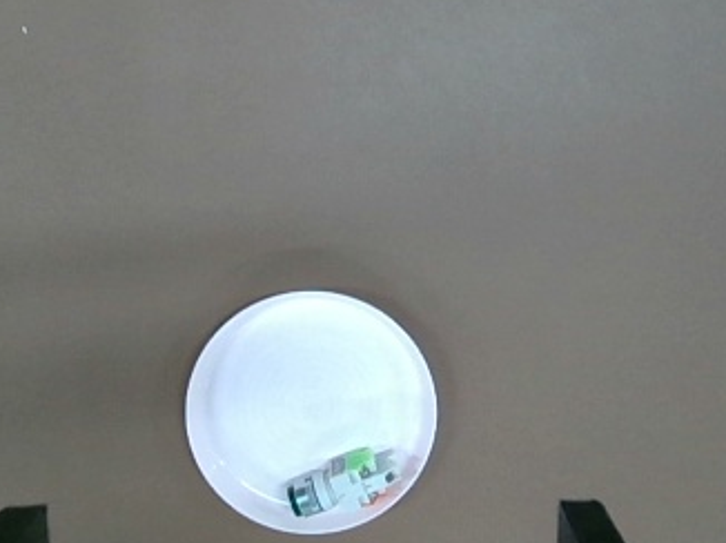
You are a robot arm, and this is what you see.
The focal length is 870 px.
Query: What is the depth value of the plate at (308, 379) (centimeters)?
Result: 64.3 centimeters
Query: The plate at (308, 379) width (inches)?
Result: 7.3 inches
